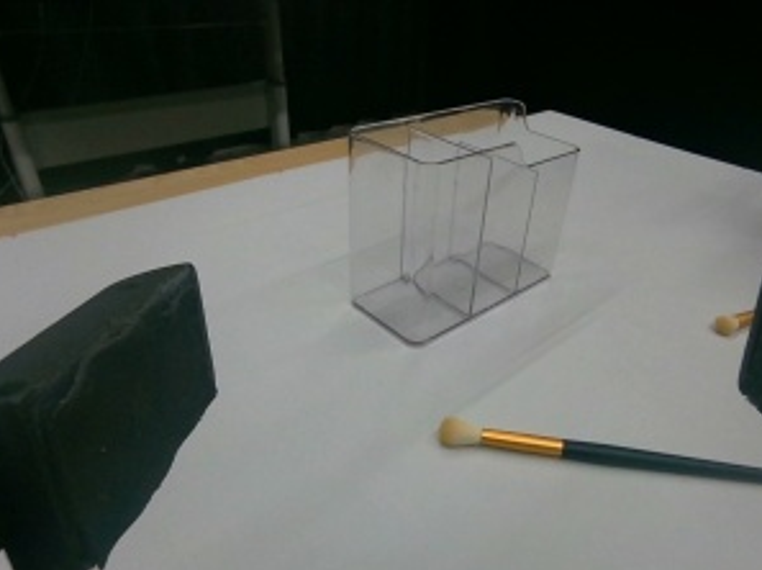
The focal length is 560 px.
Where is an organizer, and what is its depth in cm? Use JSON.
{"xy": [463, 178], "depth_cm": 25.9}
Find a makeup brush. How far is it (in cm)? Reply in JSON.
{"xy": [460, 435], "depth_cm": 24.1}
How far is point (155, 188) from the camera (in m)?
0.48
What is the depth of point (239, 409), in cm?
25.1
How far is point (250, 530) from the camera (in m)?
0.20
